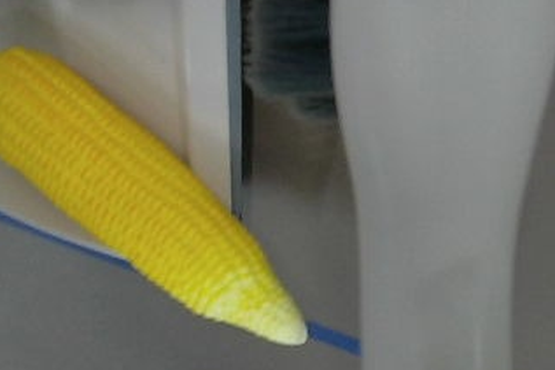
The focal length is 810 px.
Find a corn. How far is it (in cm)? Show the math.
Position in the image: (102, 167)
Edges: (92, 232), (162, 144)
Span in the image = sqrt((162 - 92)^2 + (232 - 144)^2) = 112 px
Actual span ≈ 4.7 cm
Depth = focal length * actual span / span in the image = 810 * 4.7 / 112 = 34.0 cm
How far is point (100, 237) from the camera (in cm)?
35.0
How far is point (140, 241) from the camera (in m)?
0.332
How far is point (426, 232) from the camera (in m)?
0.094
